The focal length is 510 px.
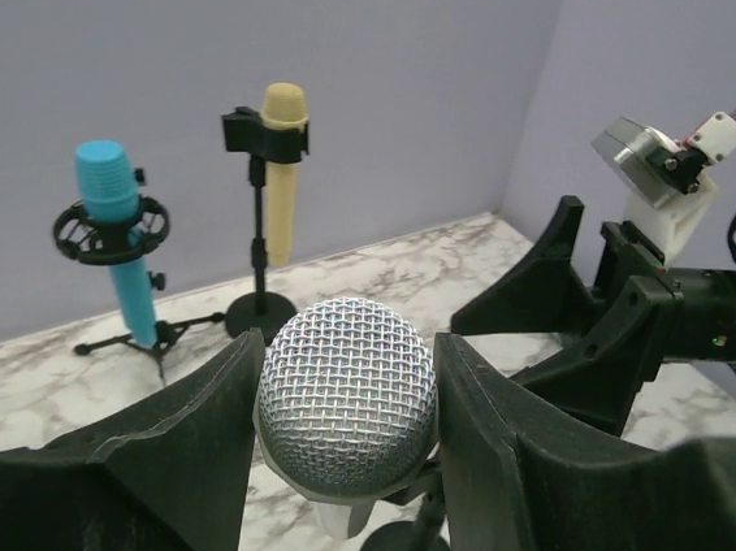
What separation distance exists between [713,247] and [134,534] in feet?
2.954

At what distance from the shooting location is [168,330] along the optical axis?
656mm

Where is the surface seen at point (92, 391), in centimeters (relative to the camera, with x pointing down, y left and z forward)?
(14.8, 35.0, 64.8)

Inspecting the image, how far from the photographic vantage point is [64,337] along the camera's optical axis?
0.713 m

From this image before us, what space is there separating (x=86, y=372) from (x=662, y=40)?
947 mm

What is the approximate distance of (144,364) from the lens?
2.262ft

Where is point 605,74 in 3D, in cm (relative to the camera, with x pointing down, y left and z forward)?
(-33.5, -39.6, 84.1)

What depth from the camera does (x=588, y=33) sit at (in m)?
0.847

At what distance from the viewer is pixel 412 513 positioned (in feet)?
1.850

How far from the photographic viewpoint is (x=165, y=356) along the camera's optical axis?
2.313ft

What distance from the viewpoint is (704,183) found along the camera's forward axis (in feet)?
0.834

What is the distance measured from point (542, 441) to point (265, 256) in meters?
0.634

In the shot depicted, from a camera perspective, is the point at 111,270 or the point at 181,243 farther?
the point at 181,243

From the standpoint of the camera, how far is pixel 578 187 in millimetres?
940

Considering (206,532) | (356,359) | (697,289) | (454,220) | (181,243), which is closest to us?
(206,532)

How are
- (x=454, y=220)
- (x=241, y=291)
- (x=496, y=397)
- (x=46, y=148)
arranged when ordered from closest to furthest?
(x=496, y=397), (x=46, y=148), (x=241, y=291), (x=454, y=220)

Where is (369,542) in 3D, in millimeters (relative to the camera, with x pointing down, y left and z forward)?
(279, -2, 525)

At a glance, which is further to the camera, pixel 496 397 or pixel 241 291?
pixel 241 291

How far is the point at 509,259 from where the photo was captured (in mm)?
969

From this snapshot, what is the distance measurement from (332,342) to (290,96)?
1.542 feet

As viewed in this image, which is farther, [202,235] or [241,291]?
[241,291]

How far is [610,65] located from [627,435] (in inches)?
23.09

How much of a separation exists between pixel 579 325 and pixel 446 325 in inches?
18.76
